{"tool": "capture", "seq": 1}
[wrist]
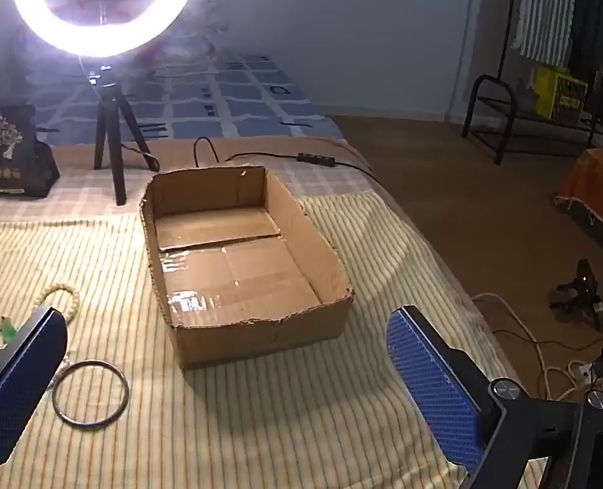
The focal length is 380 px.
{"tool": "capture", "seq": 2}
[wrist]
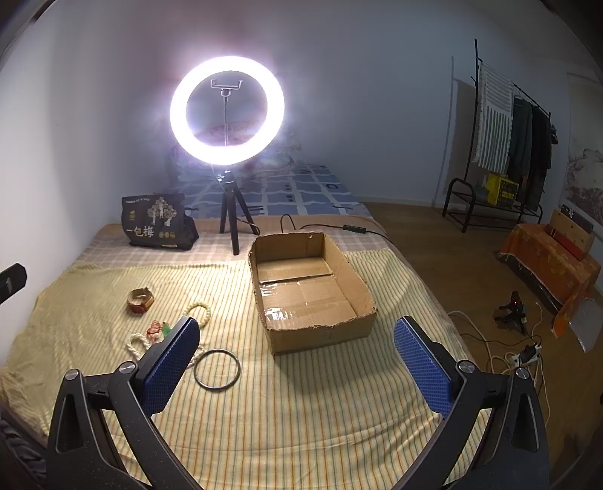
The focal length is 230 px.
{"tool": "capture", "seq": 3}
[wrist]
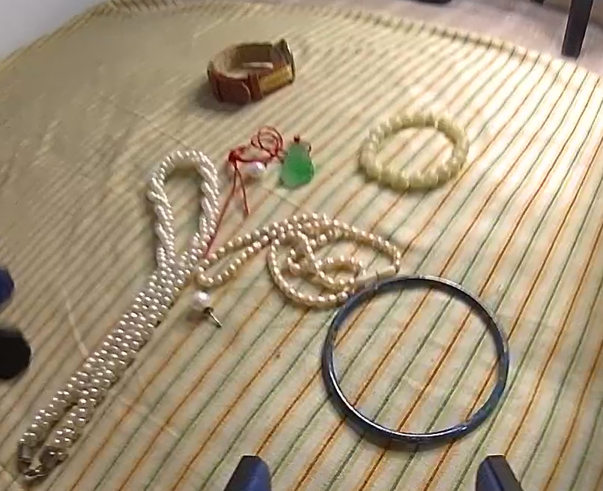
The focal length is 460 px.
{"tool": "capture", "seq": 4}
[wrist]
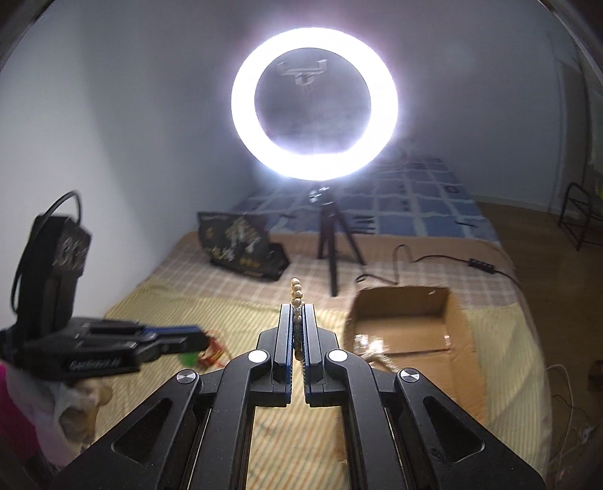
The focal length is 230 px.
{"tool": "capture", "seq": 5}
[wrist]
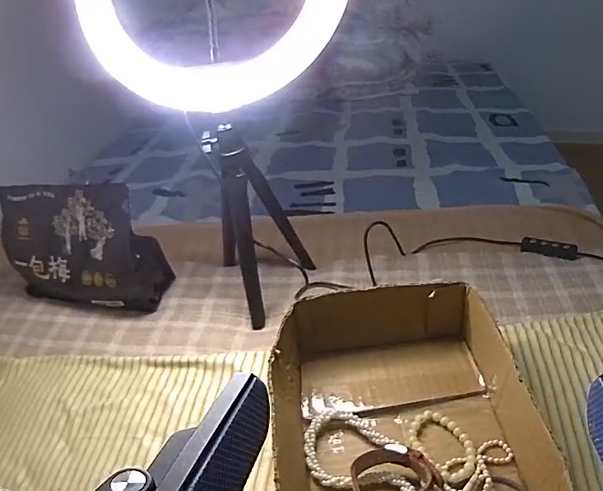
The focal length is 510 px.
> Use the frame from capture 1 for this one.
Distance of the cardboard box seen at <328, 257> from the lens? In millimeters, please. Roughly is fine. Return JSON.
{"result_mm": 394}
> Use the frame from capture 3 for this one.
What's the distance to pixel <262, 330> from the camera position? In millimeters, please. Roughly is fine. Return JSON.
{"result_mm": 184}
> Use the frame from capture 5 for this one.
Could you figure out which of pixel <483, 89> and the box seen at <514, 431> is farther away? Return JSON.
{"result": "pixel <483, 89>"}
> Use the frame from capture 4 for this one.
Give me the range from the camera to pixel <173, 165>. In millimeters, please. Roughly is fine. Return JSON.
{"result_mm": 670}
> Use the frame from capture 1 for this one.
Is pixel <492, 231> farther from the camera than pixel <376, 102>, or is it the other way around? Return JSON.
{"result": "pixel <376, 102>"}
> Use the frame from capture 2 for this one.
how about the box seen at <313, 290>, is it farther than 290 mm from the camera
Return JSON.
{"result": true}
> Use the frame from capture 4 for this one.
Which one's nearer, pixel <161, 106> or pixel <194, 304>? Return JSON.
{"result": "pixel <194, 304>"}
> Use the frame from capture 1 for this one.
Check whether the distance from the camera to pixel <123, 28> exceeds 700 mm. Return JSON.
{"result": false}
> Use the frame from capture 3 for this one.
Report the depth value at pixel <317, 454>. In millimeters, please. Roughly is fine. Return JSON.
{"result_mm": 149}
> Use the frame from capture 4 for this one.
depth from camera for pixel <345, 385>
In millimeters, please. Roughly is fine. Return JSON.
{"result_mm": 66}
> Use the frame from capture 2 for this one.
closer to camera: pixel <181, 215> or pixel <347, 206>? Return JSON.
{"result": "pixel <181, 215>"}
